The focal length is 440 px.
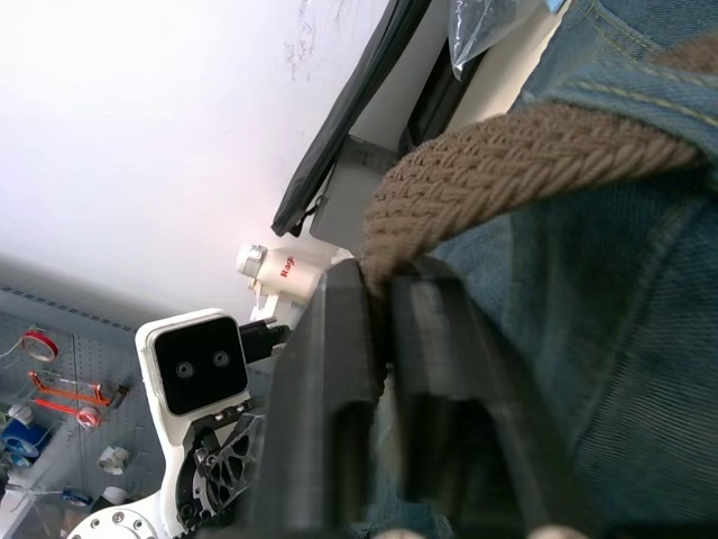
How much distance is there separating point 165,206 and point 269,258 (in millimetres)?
238

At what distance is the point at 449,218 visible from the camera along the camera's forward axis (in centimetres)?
6.9

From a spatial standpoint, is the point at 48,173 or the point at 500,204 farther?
the point at 48,173

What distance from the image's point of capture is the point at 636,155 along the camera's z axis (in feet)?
0.211

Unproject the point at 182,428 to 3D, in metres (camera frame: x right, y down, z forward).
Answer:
(-0.082, 0.076, 0.203)

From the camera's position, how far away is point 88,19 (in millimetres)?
664

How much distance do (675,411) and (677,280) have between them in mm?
27

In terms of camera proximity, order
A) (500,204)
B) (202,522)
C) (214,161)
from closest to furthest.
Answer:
(500,204), (202,522), (214,161)

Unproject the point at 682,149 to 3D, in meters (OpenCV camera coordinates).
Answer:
(0.048, -0.017, 0.064)

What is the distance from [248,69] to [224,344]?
0.593m

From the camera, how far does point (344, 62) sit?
2.192 ft

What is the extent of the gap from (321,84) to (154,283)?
572 mm

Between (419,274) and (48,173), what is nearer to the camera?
(419,274)

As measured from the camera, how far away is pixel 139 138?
0.781 m

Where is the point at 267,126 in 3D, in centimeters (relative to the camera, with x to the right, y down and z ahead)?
(-15.4, -23.6, 74.3)

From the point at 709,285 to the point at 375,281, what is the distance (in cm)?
5.9

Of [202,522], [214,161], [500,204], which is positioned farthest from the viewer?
[214,161]

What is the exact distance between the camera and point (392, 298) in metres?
0.074

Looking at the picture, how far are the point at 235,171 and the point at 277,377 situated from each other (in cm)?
78.9

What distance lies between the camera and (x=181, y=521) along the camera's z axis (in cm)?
20.5

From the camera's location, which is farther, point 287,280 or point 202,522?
point 287,280

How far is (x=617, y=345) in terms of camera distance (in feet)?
0.301

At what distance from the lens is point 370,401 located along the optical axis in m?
0.064
